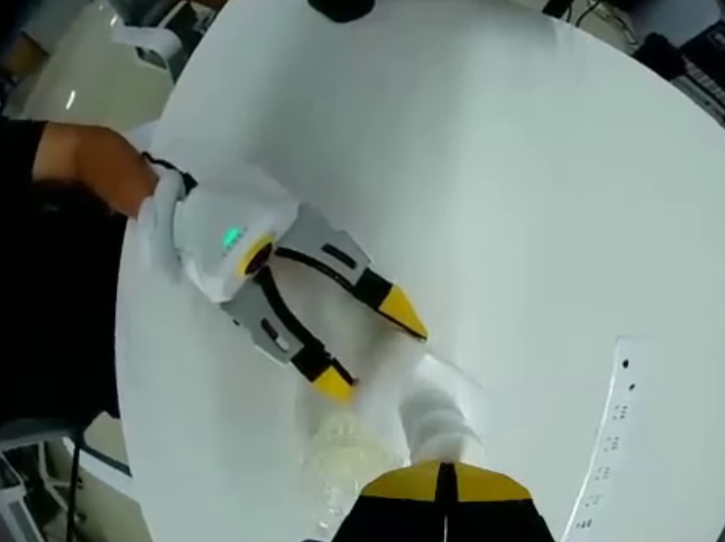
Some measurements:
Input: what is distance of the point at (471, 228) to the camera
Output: 0.273 m
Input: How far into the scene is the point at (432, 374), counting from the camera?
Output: 0.264 m
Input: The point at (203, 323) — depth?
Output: 0.276 m
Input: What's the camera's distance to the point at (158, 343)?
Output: 0.277 m
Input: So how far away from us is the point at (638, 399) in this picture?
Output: 0.255 m
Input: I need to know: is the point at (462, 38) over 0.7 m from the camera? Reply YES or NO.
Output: NO
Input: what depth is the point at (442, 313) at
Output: 0.269 m
